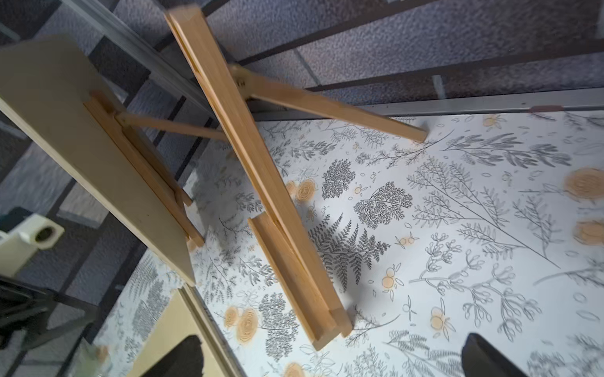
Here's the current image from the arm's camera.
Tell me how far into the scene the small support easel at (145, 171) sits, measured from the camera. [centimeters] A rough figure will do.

47 cm

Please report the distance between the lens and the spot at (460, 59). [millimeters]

295 mm

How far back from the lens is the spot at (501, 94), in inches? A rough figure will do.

11 in

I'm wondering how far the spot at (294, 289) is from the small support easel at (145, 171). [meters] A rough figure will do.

0.34 m

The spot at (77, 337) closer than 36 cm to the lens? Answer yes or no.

no

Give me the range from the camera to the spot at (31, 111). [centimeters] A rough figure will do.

27 cm

